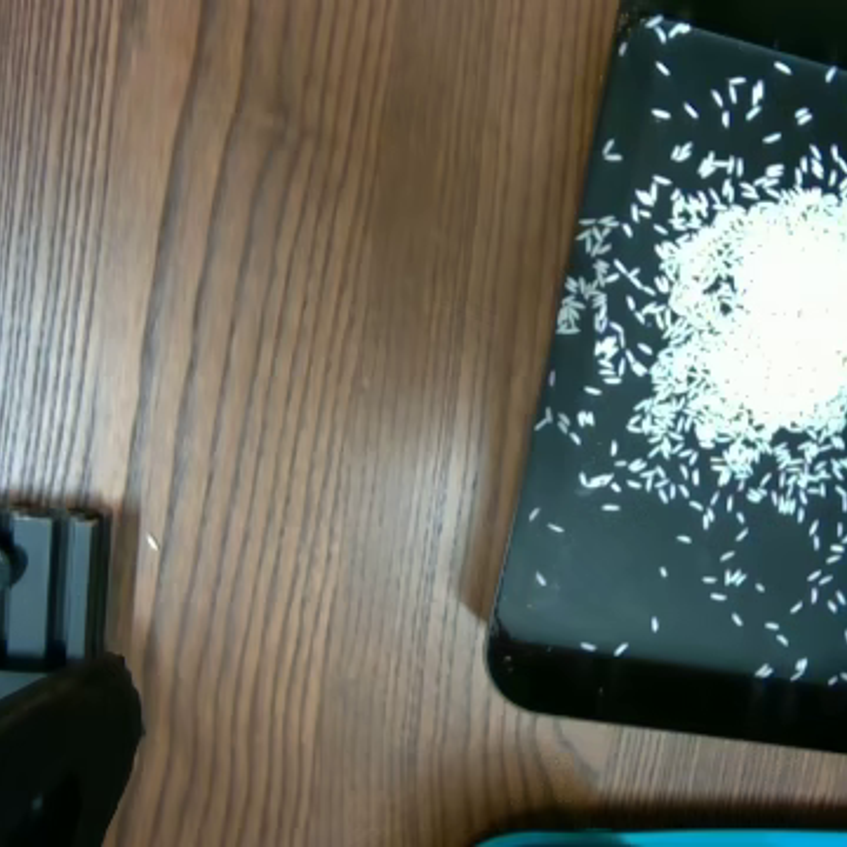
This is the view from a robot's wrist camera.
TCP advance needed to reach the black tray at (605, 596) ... 7in
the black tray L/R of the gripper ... right
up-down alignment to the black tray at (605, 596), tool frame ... down 5in
